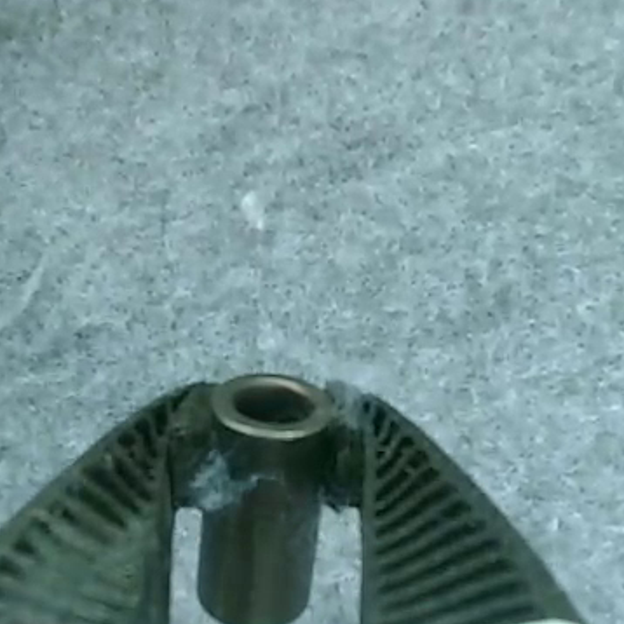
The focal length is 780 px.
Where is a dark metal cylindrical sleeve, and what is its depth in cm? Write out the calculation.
Position in the image: (283, 535)
Edge pixels: (220, 500), (319, 507)
Size in the image = √((319 - 220)² + (507 - 500)²) = 99 px
True size ≈ 1.5 cm
Distance from the camera = focal length × true size / size in the image = 780 × 1.5 / 99 = 11.8 cm
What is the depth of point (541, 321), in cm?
17.4
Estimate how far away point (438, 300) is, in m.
0.176
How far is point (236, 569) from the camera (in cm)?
11.5
